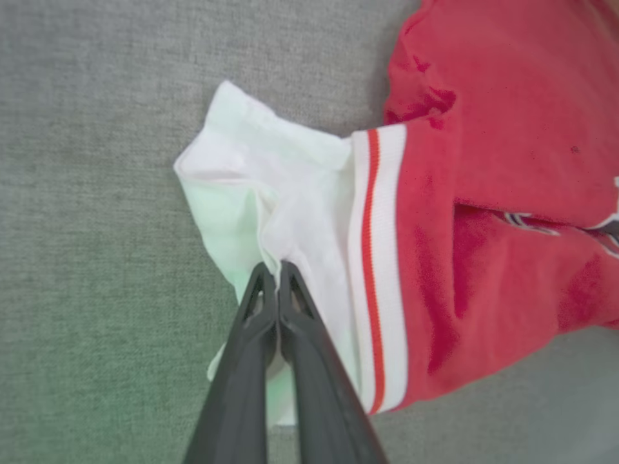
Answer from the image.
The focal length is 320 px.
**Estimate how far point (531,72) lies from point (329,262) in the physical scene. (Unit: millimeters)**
142 mm

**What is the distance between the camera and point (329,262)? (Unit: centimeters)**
10.4 cm

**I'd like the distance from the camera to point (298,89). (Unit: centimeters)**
11.6 cm

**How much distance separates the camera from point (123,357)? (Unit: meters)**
0.100 m

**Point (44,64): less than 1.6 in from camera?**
No

